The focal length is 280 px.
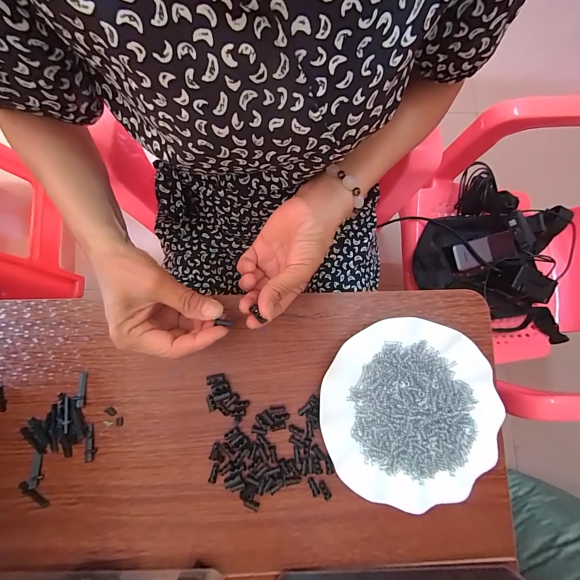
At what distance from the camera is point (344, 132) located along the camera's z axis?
205 millimetres

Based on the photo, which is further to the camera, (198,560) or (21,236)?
(21,236)

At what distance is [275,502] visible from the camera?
0.29m

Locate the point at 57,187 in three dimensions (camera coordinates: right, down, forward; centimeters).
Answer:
(-22.1, -9.8, 26.3)

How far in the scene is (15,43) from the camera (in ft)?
0.62

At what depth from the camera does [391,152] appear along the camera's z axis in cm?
29.3

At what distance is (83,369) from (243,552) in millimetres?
260

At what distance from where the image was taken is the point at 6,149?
2.189 ft

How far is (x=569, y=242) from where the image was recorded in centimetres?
51.1

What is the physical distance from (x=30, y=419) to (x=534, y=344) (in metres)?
0.81

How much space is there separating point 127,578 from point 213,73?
1.443ft

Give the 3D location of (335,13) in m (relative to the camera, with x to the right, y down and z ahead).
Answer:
(0.025, -0.155, 0.155)

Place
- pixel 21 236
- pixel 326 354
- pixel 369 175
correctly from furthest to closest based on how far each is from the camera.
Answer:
1. pixel 21 236
2. pixel 326 354
3. pixel 369 175

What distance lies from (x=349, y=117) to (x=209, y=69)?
9.6 cm

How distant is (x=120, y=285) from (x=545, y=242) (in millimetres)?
754

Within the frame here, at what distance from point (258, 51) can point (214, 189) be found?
184 millimetres

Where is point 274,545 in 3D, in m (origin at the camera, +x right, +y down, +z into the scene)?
(-0.016, 0.269, 0.292)

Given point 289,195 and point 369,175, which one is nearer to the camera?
point 369,175

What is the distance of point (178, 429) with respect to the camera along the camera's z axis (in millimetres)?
300

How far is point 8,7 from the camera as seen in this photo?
0.17 metres

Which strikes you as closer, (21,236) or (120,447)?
(120,447)

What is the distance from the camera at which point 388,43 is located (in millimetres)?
171

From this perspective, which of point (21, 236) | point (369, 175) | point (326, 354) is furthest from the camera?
point (21, 236)
